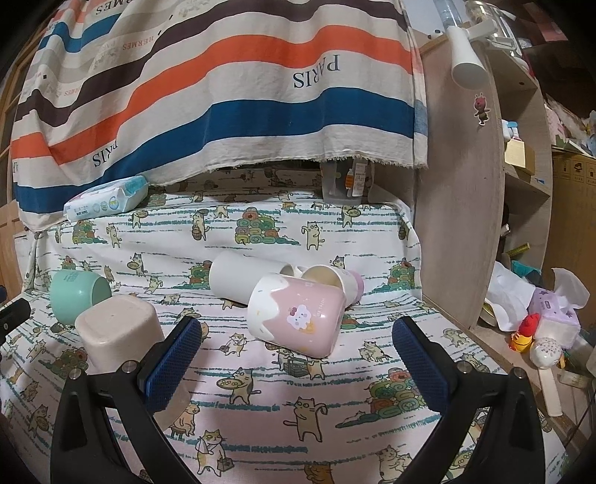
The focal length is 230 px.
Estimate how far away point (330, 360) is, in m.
0.24
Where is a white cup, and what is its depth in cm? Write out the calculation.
Pixel: (234, 274)
Opposite edges: (244, 304), (255, 257)
Size in pixels = √((255 - 244)² + (304 - 257)²) = 48 px
Real size ≈ 7.3 cm
Distance from the camera = focal length × real size / size in pixels = 230 × 7.3 / 48 = 35.0 cm
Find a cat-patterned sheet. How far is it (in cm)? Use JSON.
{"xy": [270, 414], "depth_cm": 16.4}
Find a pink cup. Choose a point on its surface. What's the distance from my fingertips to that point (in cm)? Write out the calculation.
Where the fingertips would meet: pixel (300, 314), depth ≈ 12.9 cm
Pink cup: pixel (292, 313), depth ≈ 22.0 cm
Forward = object depth - fingertip depth = 22.0 - 12.9 = 9.1 cm
Right of the fingertips ≈ -0.7 cm
Down from the fingertips ≈ 2.5 cm
Straight-line distance = √(forward² + right² + down²) = √(9.1² + (-0.7)² + 2.5²) = 9.5 cm
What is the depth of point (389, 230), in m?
0.42
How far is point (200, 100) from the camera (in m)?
0.32
